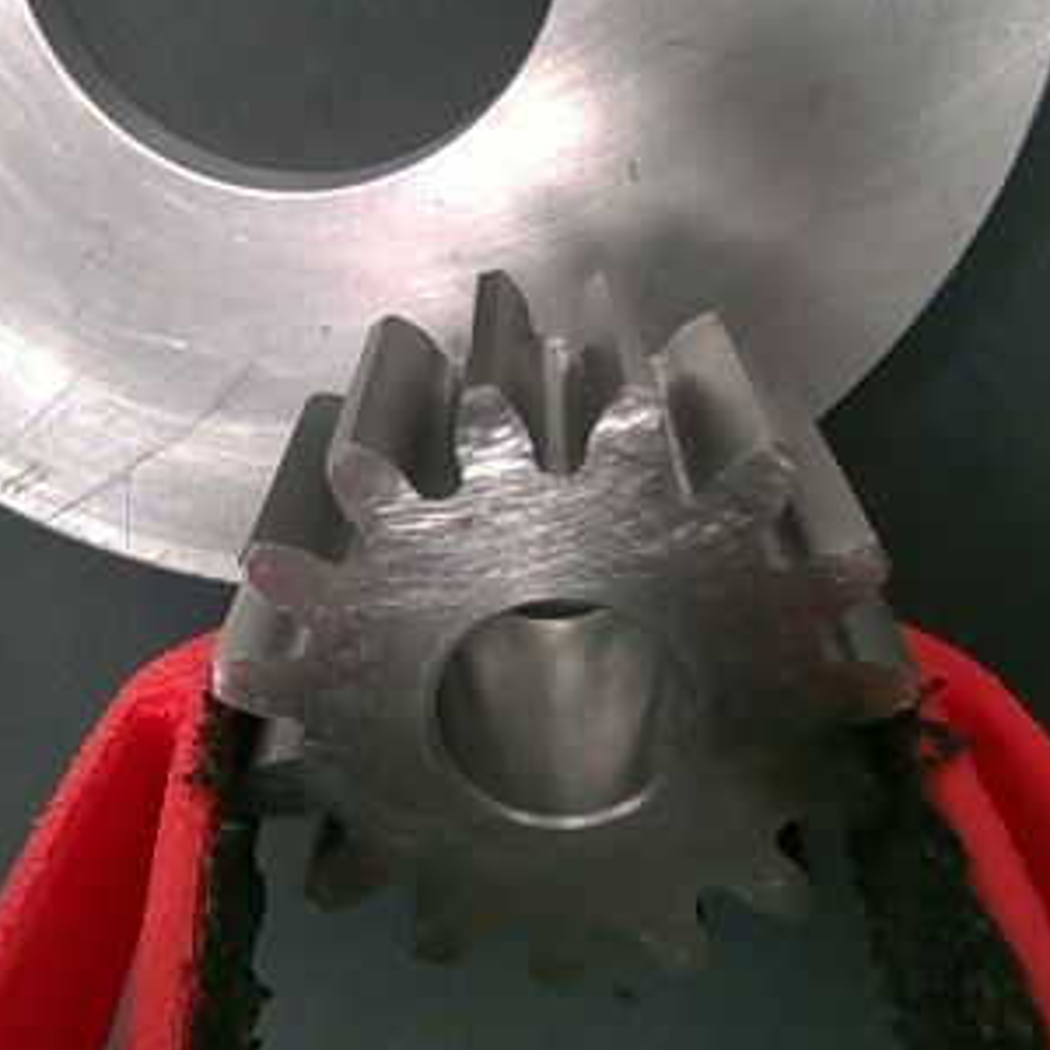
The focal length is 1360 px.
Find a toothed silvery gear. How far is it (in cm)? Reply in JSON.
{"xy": [621, 754], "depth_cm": 8.2}
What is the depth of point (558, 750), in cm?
8.3
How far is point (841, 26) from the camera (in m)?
0.115
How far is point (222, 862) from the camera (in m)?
0.074
